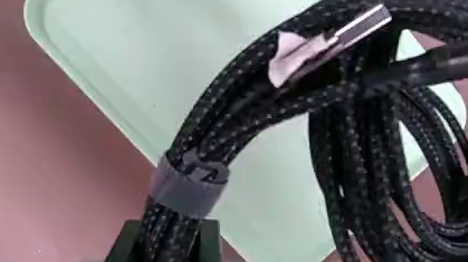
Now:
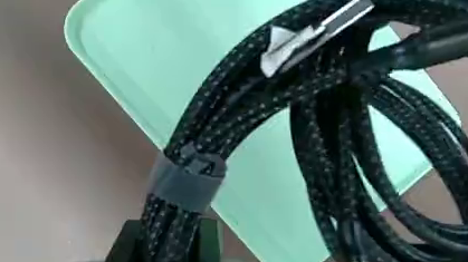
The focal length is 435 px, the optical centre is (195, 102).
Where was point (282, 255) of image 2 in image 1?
[273, 259]
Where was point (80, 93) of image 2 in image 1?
[47, 86]
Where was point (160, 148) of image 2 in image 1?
[137, 146]
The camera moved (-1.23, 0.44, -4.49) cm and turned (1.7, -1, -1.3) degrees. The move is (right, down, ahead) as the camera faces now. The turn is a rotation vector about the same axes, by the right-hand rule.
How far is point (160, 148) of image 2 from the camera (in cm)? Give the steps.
In image 1: (137, 146)
Lens distortion: small
With the camera's turn undone = (137, 146) rotated by (-1.7, 1, 1.3) degrees = (143, 158)
Parallax in x = 143 - 160 = -17 px
Pixels from centre = 143 - 195 = -52 px
Depth = (focal length × move right - pixels from centre × move ahead) / parallax = (435 × (-1.23) - (-52) × (-4.49)) / (-17) = (-535.05 - 233.48) / (-17) = -768.53 / (-17) = 45.2 cm
